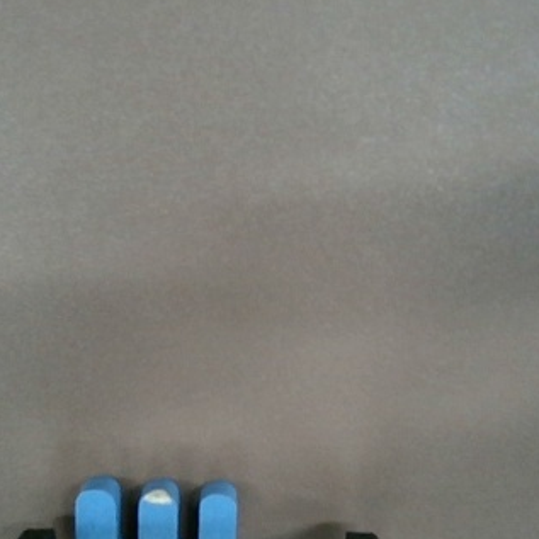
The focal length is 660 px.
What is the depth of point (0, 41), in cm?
13.4
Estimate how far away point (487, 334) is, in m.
0.146
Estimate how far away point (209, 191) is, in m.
0.140
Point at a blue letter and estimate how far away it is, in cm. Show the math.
Position in the image: (153, 534)
Opposite edges: (73, 531), (236, 536)
Apparent size = √((236 - 73)² + (536 - 531)²) = 163 px
Physical size ≈ 3.6 cm
Distance = focal length · physical size / apparent size = 660 · 3.6 / 163 = 14.6 cm
